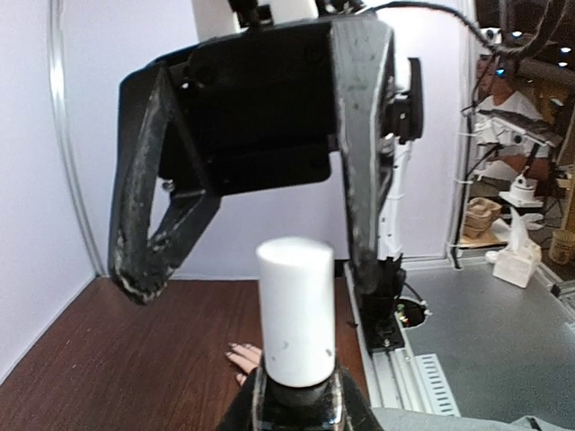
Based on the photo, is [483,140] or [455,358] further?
[483,140]

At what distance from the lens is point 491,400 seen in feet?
1.123

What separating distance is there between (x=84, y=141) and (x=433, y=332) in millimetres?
937

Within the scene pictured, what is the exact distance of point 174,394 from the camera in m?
0.408

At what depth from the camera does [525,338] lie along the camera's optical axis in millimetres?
439

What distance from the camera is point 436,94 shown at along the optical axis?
59.5 cm

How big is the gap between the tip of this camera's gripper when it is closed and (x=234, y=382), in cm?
40.9

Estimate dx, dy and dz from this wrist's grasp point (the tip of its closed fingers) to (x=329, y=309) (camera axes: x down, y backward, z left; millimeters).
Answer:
(-36, 34, -6)

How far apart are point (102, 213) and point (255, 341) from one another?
560mm

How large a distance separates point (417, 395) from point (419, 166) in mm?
496

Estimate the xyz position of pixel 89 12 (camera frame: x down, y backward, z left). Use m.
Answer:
(-0.548, -0.518, 0.529)

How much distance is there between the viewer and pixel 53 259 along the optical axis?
61.1 centimetres

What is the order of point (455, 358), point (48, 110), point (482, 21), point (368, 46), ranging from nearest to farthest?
point (368, 46) → point (455, 358) → point (482, 21) → point (48, 110)

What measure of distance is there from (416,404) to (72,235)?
901 mm

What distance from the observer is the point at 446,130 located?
626 millimetres

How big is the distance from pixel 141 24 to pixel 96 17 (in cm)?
15.0

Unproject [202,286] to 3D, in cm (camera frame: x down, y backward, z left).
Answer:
(15.0, -70.0, 22.4)

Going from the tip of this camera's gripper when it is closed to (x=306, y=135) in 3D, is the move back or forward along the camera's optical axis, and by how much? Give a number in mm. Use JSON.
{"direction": "forward", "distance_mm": 22}

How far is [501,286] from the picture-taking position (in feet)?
1.951

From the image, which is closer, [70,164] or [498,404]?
[498,404]

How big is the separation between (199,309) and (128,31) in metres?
0.679

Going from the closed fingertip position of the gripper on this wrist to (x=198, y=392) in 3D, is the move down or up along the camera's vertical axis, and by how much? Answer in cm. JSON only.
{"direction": "down", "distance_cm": 21.3}

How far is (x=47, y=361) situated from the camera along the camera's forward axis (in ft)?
1.413

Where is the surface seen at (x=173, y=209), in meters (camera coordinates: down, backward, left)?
(-0.006, -0.108, 0.046)

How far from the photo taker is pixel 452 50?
55.0 cm

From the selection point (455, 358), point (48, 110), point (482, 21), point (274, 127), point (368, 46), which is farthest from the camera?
point (48, 110)

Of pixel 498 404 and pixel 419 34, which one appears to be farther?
pixel 419 34
